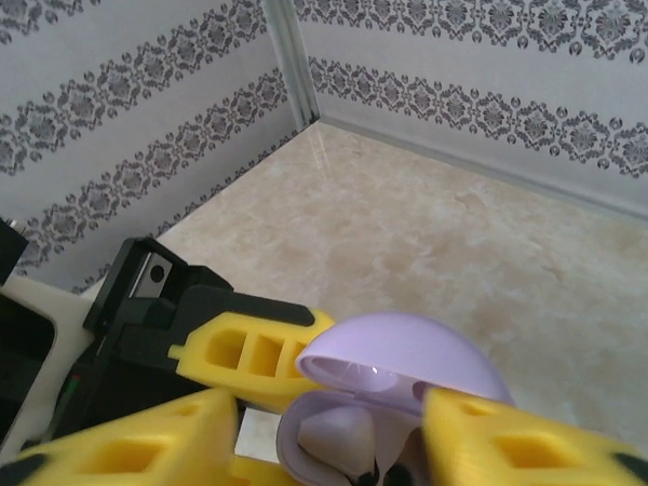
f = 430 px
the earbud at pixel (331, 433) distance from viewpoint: 8.9 cm
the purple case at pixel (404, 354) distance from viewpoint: 8.4 cm
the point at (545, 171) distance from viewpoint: 58.1 cm
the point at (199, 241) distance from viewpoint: 65.3 cm
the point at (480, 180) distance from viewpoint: 60.8 cm
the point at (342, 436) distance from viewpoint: 8.8 cm
